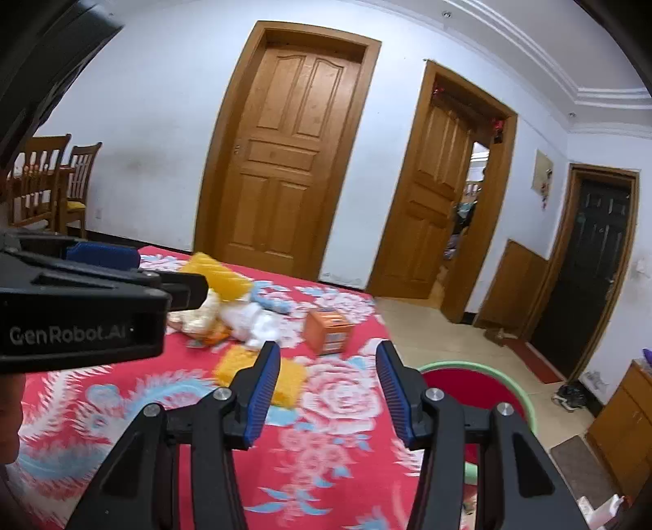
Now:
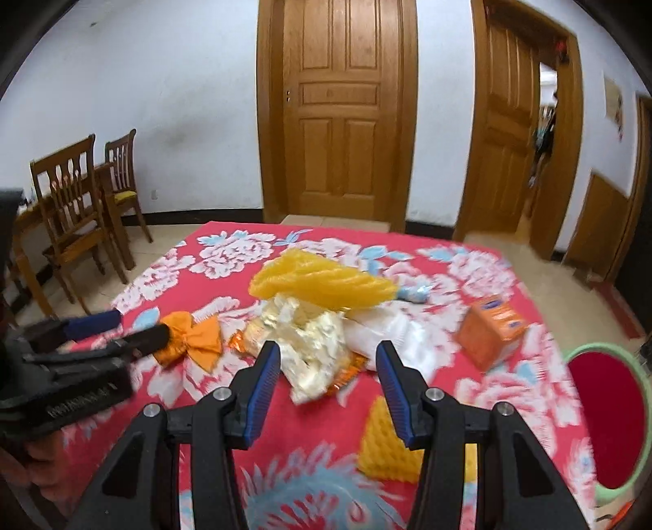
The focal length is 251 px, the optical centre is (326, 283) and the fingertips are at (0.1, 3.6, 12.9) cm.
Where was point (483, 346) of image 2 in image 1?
[316, 336]
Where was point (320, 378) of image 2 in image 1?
[199, 321]
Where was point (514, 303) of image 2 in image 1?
[364, 325]
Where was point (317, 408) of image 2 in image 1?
[200, 352]
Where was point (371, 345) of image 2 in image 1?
[235, 320]
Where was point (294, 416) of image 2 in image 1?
[185, 353]
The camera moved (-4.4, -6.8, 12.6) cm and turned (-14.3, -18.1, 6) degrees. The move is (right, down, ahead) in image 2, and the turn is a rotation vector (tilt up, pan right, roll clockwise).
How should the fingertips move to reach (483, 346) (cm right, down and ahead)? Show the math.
Same point in image 1: (316, 336)
Lens distortion: too large to triangulate
Estimated depth ≈ 17.2 cm
Right of the camera ≈ 13.0 cm
Down from the camera ≈ 5.2 cm
Offset = (right, down, depth) - fingertips = (13.0, 5.2, 17.2) - (0.1, 3.6, 12.9) = (12.9, 1.6, 4.3) cm
Would closing now pinch that exact spot? no
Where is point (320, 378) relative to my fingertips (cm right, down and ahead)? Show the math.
Same point in image 1: (199, 321)
Lens distortion: significant, but it mostly cancels in the depth
Corrected for the turn = (199, 321) rotated by (14.3, 18.1, -6) degrees = (289, 265)
Shift in y = 265 - 378 = -113 px
Pixels from centre = 265 - 283 = -18 px
Depth = (focal length × move down - pixels from centre × move ahead) / shift = (251 × (-6.8) - (-18) × 12.6) / (-113) = (-1706.8 - (-226.8)) / (-113) = -1480 / (-113) = 13.1 cm
Right of the camera ≈ -0.3 cm
Down from the camera ≈ 5.2 cm
Offset = (right, down, depth) - fingertips = (-0.3, 5.2, 13.1) - (0.1, 3.6, 12.9) = (-0.4, 1.6, 0.2) cm
Would closing now pinch that exact spot? maybe
